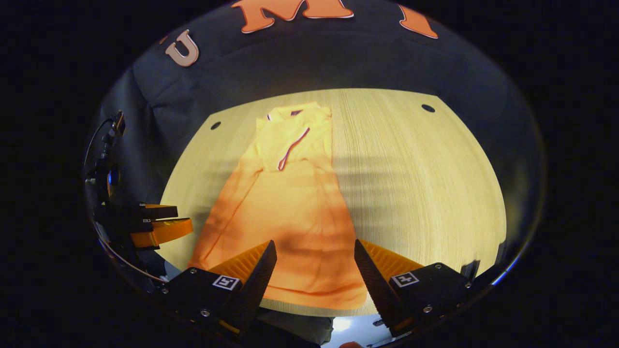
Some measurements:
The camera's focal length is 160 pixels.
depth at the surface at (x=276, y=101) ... 20.7 in.
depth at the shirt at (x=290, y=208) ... 10.4 in.
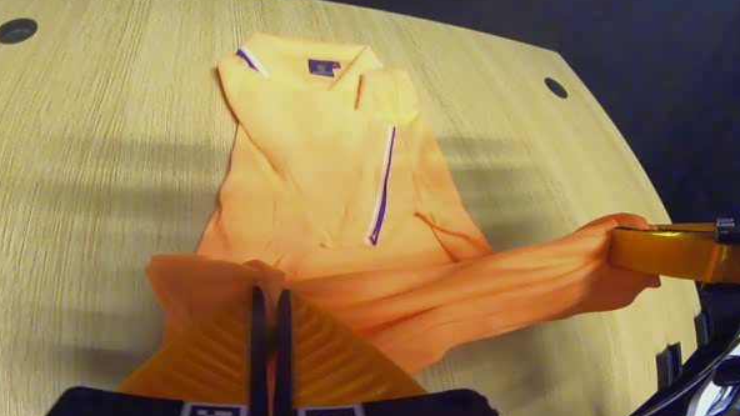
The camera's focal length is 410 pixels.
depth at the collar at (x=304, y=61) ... 15.9 in.
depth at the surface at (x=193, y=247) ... 10.3 in.
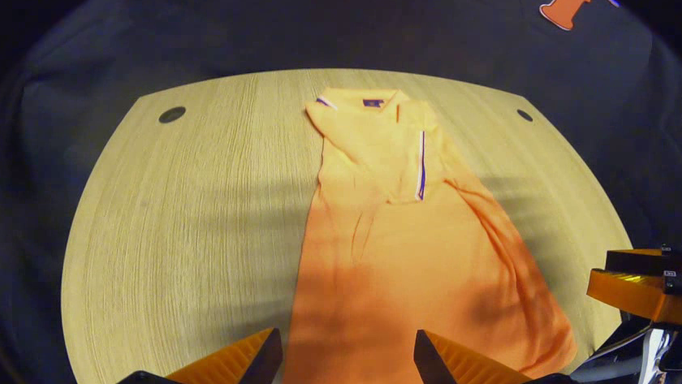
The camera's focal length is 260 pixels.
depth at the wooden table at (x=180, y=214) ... 11.4 in.
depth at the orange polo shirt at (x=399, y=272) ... 10.2 in.
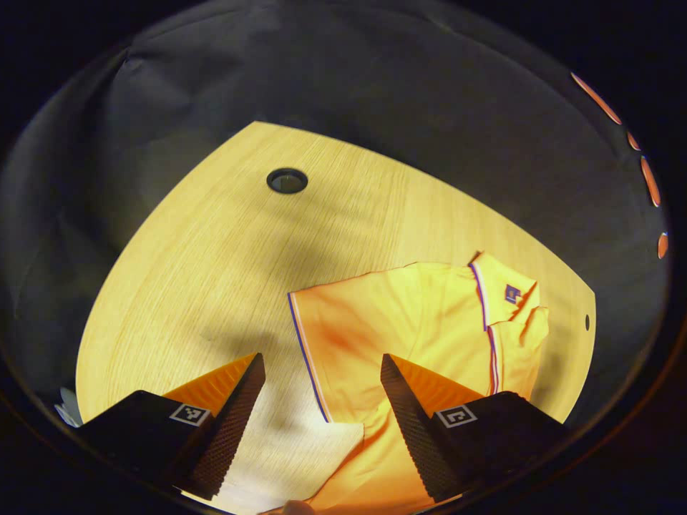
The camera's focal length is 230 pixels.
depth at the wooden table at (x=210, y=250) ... 9.1 in.
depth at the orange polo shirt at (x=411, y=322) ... 9.0 in.
